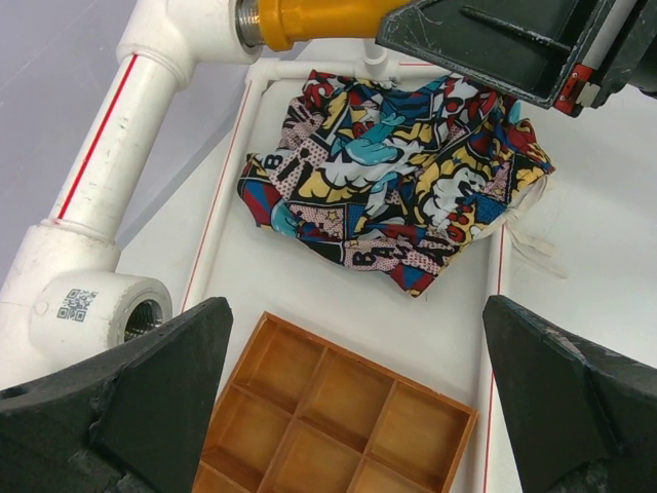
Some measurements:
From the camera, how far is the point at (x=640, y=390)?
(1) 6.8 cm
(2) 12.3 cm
(1) 6.8 cm
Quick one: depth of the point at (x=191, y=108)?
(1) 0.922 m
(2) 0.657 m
(2) 0.657 m
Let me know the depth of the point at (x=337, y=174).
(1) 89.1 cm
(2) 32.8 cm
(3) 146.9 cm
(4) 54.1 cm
(4) 54.1 cm
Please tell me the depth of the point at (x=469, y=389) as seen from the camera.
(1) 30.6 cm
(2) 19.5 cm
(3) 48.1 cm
(3) 48.1 cm
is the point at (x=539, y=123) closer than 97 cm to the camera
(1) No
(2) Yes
(2) Yes
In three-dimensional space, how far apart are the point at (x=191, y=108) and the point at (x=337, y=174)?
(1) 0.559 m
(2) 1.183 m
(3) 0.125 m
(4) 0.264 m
(4) 0.264 m
